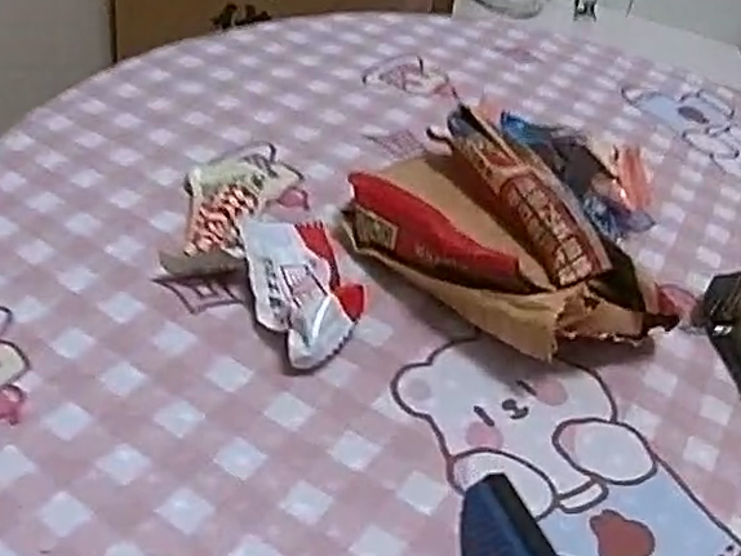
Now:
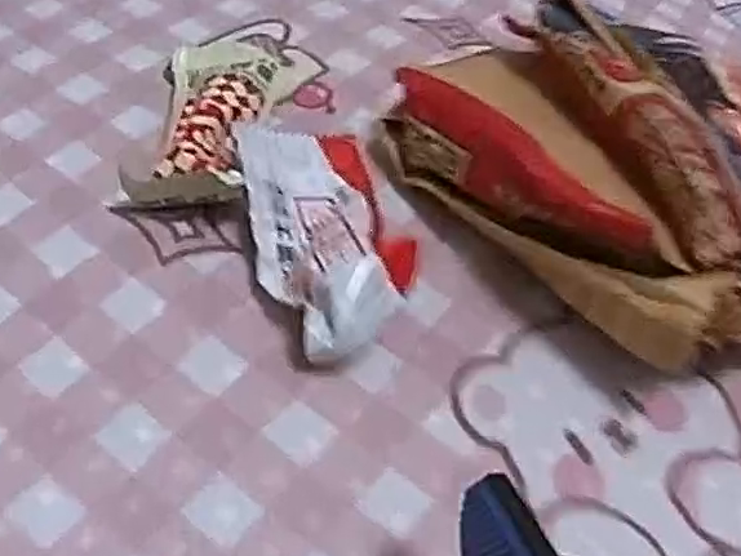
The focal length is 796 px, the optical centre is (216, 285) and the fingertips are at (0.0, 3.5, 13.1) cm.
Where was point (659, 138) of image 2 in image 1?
[528, 203]
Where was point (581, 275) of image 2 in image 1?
[477, 300]
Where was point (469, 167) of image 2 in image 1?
[397, 236]
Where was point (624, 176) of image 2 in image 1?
[508, 232]
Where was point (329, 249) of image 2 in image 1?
[304, 295]
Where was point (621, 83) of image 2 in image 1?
[502, 168]
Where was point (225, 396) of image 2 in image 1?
[238, 392]
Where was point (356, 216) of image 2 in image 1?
[322, 273]
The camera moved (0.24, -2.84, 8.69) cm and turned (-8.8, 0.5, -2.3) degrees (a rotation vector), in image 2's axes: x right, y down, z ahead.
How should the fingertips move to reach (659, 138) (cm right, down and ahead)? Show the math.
Same point in image 1: (528, 203)
Lens distortion: too large to triangulate
Depth by eye ≈ 16.6 cm
Right of the camera ≈ 10.5 cm
Down from the camera ≈ -3.5 cm
Offset = (right, down, depth) - fingertips = (10.5, -3.5, 16.6) - (0.0, 3.5, 13.1) = (10.5, -7.0, 3.5) cm
If I closed now, would that point be between the fingertips? no
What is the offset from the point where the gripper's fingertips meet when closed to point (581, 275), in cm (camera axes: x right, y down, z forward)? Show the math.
Same point in image 1: (477, 300)
Lens distortion: too large to triangulate
Depth by eye ≈ 16.5 cm
Right of the camera ≈ 8.2 cm
Down from the camera ≈ -0.2 cm
Offset = (right, down, depth) - fingertips = (8.2, -0.2, 16.5) - (0.0, 3.5, 13.1) = (8.2, -3.7, 3.4) cm
If I closed now, would that point be between the fingertips? no
